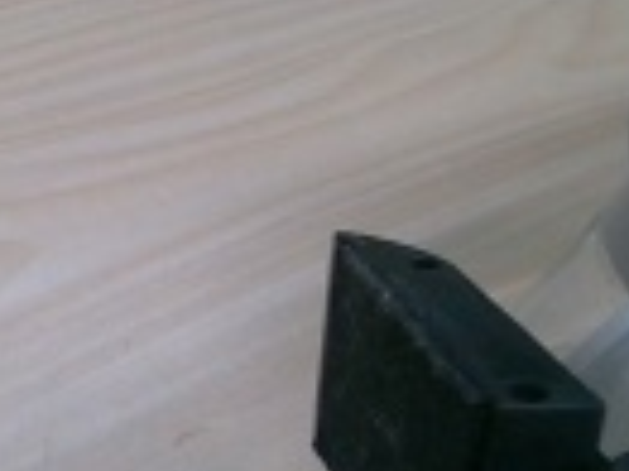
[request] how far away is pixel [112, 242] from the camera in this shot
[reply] 25.2 centimeters
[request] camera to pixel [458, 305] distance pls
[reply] 10.1 centimeters
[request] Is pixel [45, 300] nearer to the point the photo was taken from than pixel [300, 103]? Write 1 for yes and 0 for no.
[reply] 1
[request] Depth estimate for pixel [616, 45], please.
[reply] 38.6 centimeters
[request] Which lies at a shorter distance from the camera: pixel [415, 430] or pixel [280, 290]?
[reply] pixel [415, 430]
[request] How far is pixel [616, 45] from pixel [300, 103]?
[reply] 13.0 centimeters
